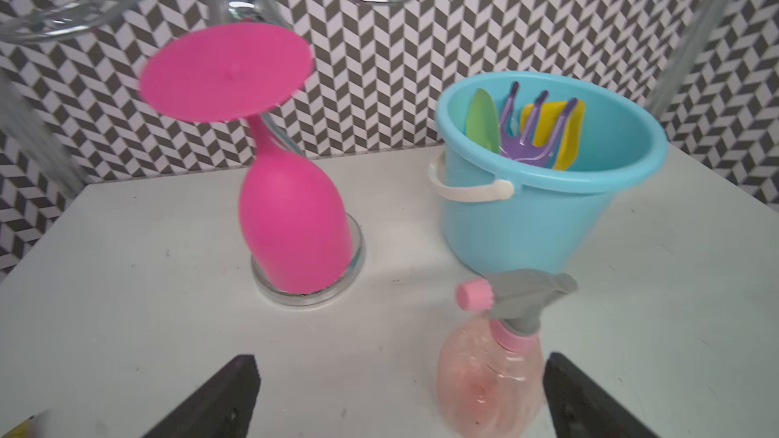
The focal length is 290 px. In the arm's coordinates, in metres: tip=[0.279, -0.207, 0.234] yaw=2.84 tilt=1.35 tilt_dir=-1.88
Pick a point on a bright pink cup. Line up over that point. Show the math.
Bright pink cup: at (292, 222)
Spot straight below the gripper: below the picture
Offset right in the picture ~ -0.056 m
Offset up in the picture ~ 0.101 m
Picture right, in the arm's axes = (cos(yaw), sin(yaw)) = (cos(2.84), sin(2.84)) = (-0.955, 0.297)
Picture up, in the arm's axes = (-sin(yaw), cos(yaw)) = (-0.297, -0.955)
Move = offset right * picture right + offset up * picture up = -0.056 * (-0.955, 0.297) + 0.101 * (-0.297, -0.955) = (0.023, -0.113) m
Goal = tip + move = (0.279, -0.207) + (0.023, -0.113) = (0.302, -0.320) m
Length of the move = sqrt(0.023**2 + (-0.113)**2) = 0.115 m
Already lined up (within 0.02 m)? 0.115 >= 0.02, so no
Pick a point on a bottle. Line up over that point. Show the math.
Bottle: at (489, 371)
Spot straight below the gripper: below the picture
Offset right in the picture ~ 0.081 m
Offset up in the picture ~ 0.040 m
Picture right, in the arm's axes = (cos(yaw), sin(yaw)) = (cos(2.84), sin(2.84)) = (-0.955, 0.297)
Picture up, in the arm's axes = (-sin(yaw), cos(yaw)) = (-0.297, -0.955)
Move = offset right * picture right + offset up * picture up = 0.081 * (-0.955, 0.297) + 0.040 * (-0.297, -0.955) = (-0.089, -0.014) m
Goal = tip + move = (0.279, -0.207) + (-0.089, -0.014) = (0.190, -0.221) m
Length of the move = sqrt((-0.089)**2 + (-0.014)**2) = 0.090 m
Already lined up (within 0.02 m)? 0.090 >= 0.02, so no
